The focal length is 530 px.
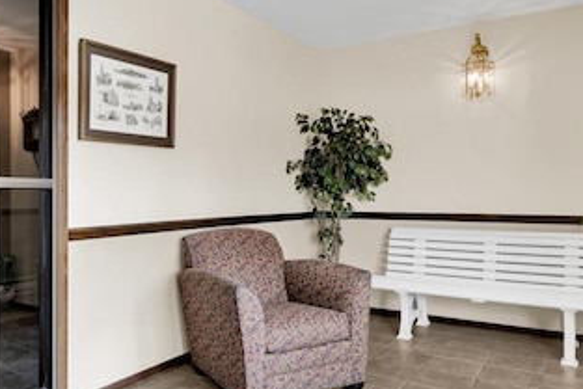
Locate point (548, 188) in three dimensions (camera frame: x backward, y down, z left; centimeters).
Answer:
(-429, -4, -186)

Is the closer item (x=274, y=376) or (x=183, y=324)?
(x=274, y=376)

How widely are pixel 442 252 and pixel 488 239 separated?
1.16 feet

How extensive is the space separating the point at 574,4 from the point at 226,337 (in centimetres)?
347

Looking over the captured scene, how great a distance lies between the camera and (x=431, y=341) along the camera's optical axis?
13.5 ft

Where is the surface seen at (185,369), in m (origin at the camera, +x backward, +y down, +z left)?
(-3.25, 1.09, 0.68)

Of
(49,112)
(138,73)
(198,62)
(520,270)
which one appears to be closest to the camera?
(49,112)

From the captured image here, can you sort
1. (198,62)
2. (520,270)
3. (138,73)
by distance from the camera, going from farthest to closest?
(520,270) > (198,62) > (138,73)

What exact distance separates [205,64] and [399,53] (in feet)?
6.45

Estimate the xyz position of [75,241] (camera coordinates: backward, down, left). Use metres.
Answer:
(-2.55, 0.24, 1.10)

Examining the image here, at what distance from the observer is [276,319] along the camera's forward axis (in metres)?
2.83

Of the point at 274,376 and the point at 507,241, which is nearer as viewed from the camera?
the point at 274,376

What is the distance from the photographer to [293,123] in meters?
4.68

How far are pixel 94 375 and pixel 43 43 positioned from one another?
5.67ft

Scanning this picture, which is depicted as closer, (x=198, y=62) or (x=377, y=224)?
(x=198, y=62)

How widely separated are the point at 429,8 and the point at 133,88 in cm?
235

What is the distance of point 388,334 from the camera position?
4303 mm

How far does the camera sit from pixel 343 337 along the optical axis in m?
2.93

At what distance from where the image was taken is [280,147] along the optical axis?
4.49 m

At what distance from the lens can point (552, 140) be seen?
4.28 metres

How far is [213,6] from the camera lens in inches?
143

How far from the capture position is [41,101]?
8.03 ft

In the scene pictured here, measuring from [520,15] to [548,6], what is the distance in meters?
0.21
